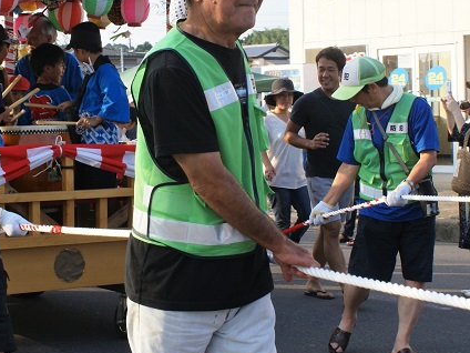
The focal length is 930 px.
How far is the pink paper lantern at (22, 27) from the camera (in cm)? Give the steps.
Edge pixels: (24, 12), (19, 41)
Physical span ≈ 31.6 cm
Span in the image = √((24 - 19)² + (41 - 12)²) = 29 px
Distance from the camera = focal length · physical span / span in the image = 930 · 31.6 / 29 = 1013.4 cm
